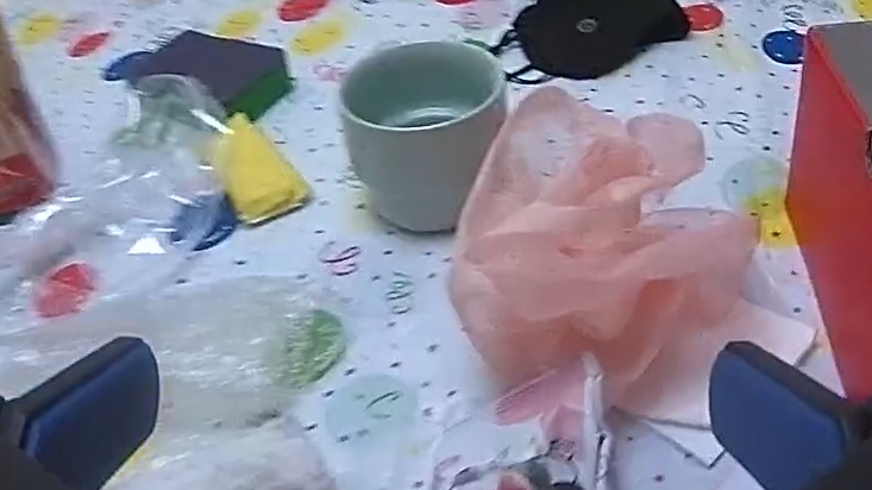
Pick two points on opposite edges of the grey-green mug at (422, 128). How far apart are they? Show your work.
Actual size ≈ 10.5 cm
Endpoints: (422, 43), (422, 232)
Size in pixels = 232 - 43 = 189 px
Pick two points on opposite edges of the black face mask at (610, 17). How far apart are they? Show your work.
Actual size ≈ 11.9 cm
Endpoints: (515, 17), (687, 17)
Size in pixels = 687 - 515 = 172 px
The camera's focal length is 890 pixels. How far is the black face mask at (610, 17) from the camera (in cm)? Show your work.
Distance = focal length × actual size / size in pixels = 890 × 11.9 / 172 = 61.6 cm
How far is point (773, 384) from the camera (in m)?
0.112
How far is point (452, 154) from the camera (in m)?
0.429
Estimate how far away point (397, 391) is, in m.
0.380
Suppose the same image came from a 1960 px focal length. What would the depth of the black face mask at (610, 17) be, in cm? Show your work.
Distance = focal length × actual size / size in pixels = 1960 × 11.9 / 172 = 135.6 cm
